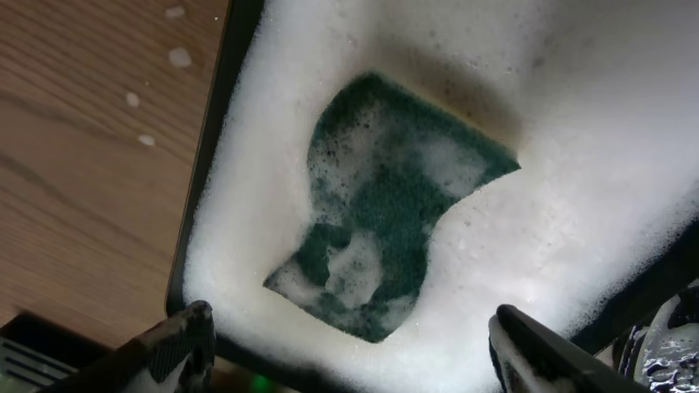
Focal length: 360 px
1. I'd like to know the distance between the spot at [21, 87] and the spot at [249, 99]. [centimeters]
14.0 cm
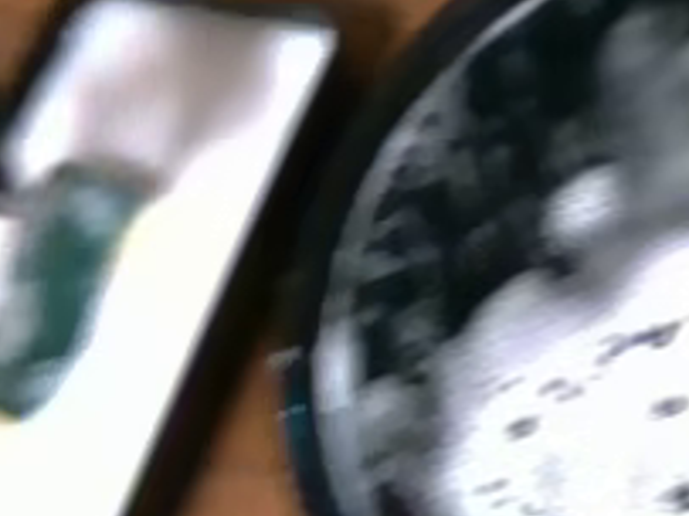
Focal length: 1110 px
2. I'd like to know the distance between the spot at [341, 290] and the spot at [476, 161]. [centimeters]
8.0 cm
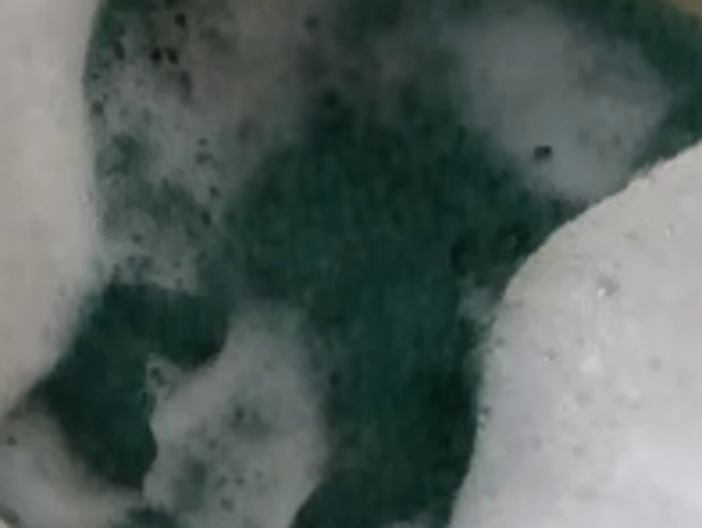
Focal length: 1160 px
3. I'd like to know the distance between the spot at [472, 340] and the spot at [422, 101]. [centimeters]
3.6 cm
